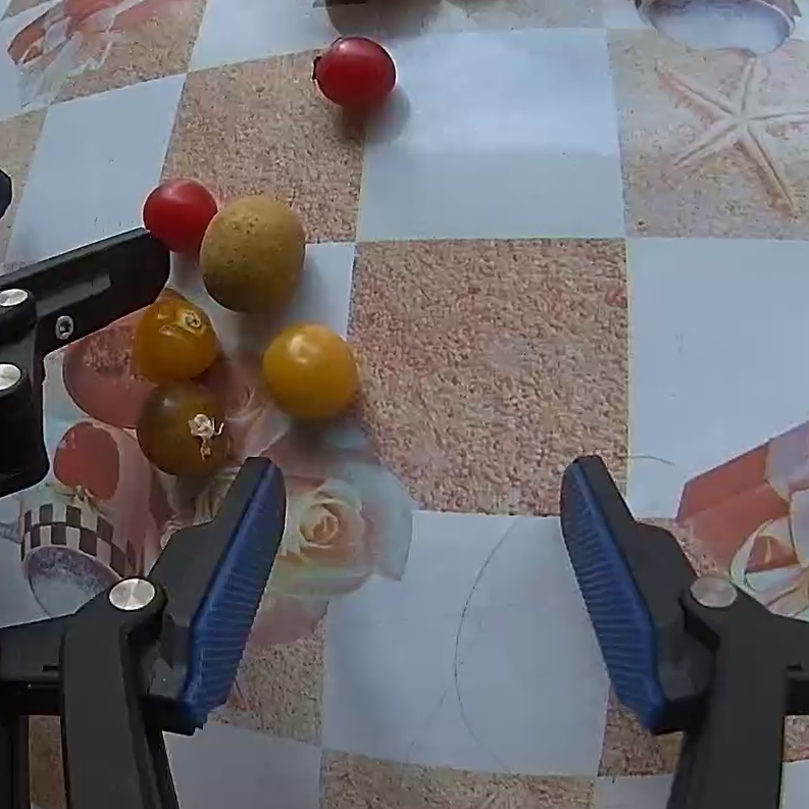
What's the minimum gripper opening that fits around the yellow cherry tomato at pixel x=308, y=365?
about 20 mm
How much distance separates the camera from the tan round fruit at pixel x=251, y=259?
about 137 mm
